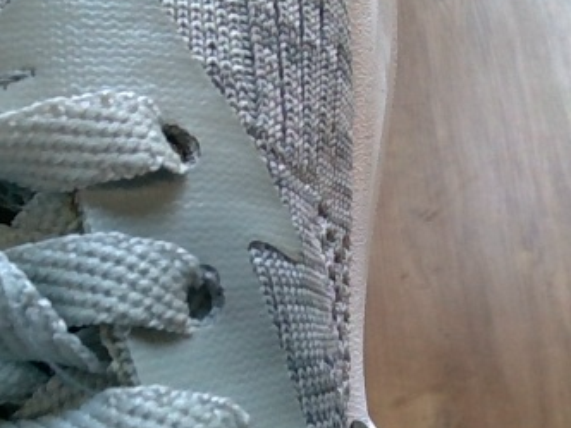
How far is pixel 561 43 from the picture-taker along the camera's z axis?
0.572 m

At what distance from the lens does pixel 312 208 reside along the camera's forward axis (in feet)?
0.276

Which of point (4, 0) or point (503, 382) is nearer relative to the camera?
point (4, 0)

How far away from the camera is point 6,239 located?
6.8 cm

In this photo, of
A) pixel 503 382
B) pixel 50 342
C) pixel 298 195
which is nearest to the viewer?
pixel 50 342

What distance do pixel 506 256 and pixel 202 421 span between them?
0.476m

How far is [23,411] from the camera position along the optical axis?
0.062 m

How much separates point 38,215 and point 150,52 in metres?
0.021

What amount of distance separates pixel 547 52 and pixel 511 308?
22.0cm

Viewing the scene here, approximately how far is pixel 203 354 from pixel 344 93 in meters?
0.047

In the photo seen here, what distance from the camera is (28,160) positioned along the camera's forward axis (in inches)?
2.59

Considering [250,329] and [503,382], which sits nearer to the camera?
[250,329]

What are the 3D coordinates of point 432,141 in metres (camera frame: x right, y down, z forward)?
(0.117, -0.056, 0.559)

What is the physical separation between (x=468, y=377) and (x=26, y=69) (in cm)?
44.7

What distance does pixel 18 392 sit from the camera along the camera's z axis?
0.061 m

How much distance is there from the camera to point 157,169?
0.068 meters

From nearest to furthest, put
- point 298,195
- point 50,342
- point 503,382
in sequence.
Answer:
point 50,342
point 298,195
point 503,382

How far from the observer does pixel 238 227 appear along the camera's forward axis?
0.071 meters

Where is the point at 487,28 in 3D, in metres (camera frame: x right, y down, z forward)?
(0.168, -0.154, 0.595)

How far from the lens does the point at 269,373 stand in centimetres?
6.8

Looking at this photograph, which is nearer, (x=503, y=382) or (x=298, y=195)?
(x=298, y=195)

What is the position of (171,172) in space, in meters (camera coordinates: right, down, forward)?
(-0.011, -0.004, 0.069)
